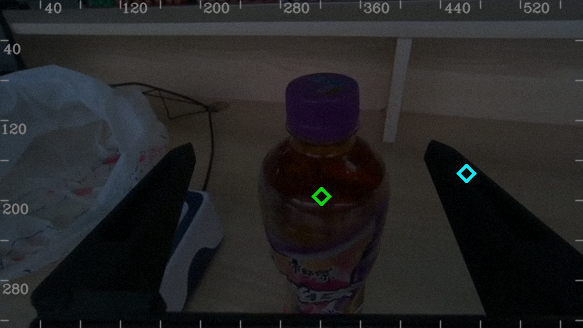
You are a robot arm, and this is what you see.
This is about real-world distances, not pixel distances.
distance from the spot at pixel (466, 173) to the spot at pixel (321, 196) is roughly 2.0 in
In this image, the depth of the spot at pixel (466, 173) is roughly 3.9 in.
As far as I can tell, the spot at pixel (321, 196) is 4.5 in from the camera.
